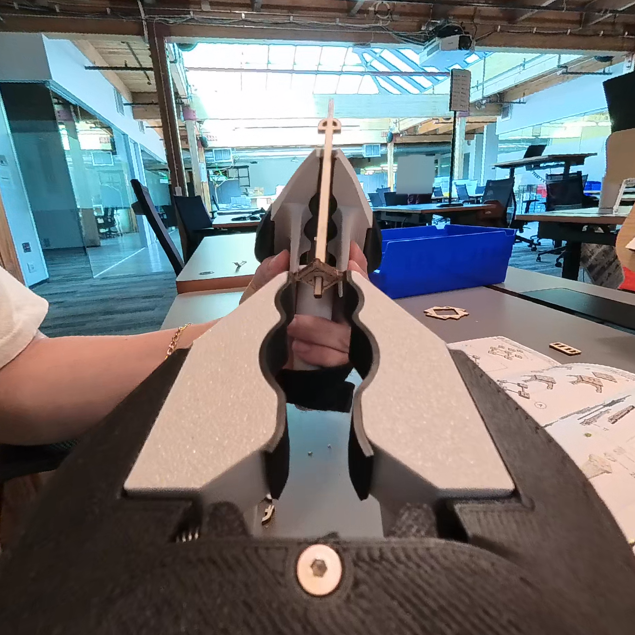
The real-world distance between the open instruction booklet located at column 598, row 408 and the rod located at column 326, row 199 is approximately 0.24 m.
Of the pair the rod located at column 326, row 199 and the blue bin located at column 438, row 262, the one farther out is the blue bin.
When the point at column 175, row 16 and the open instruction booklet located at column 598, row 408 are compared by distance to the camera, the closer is the open instruction booklet located at column 598, row 408.
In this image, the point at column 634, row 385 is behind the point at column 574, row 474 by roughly 0.24 m.
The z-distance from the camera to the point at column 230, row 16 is 4.16 m.
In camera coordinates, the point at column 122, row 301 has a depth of 3.70 m.
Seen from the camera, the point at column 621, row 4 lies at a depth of 4.61 m.
